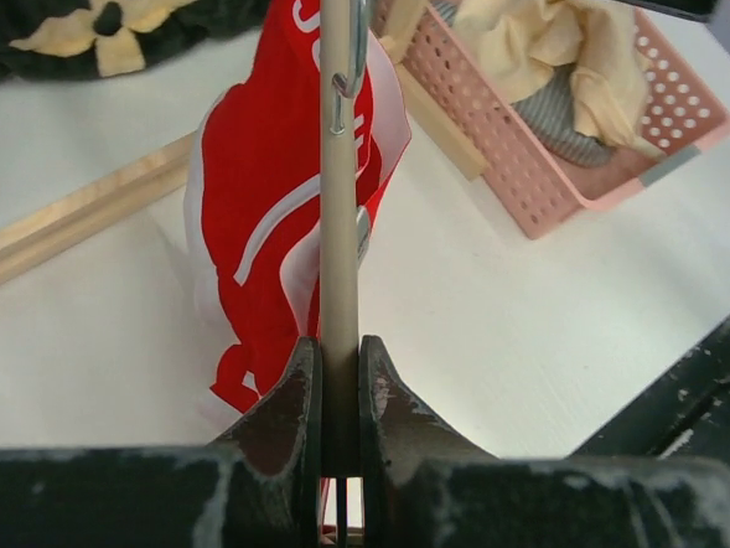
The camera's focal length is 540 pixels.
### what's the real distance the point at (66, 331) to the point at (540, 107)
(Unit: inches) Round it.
17

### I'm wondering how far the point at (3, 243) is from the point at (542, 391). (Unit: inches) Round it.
16

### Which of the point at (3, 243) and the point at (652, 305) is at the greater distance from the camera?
point at (652, 305)

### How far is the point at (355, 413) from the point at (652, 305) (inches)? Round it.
19

